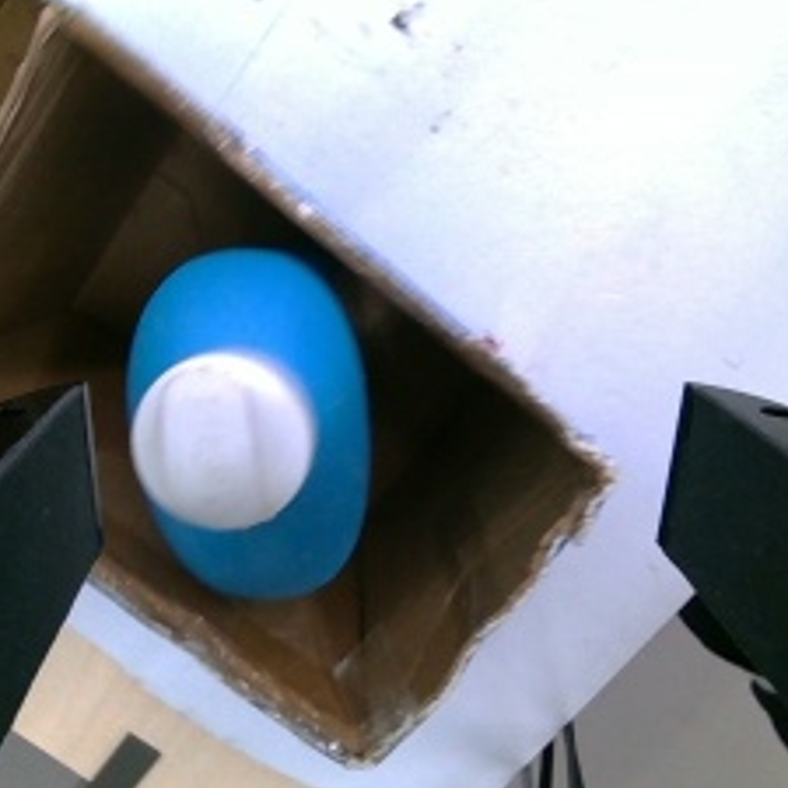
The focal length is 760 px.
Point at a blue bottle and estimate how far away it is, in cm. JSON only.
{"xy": [253, 450], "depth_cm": 13.3}
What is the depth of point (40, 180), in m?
0.19
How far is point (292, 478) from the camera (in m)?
0.14
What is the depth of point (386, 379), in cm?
32.6
